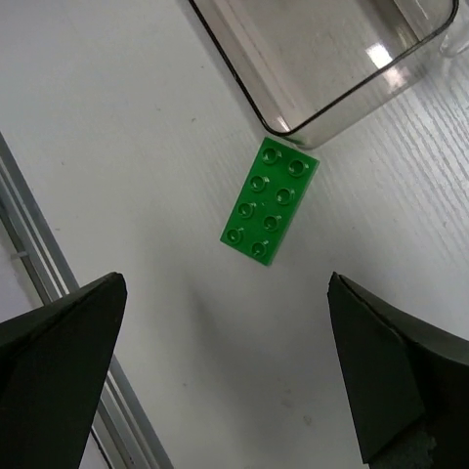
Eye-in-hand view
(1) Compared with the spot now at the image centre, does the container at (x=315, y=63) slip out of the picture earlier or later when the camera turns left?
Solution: earlier
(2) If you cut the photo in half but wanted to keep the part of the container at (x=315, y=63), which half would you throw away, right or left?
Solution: left
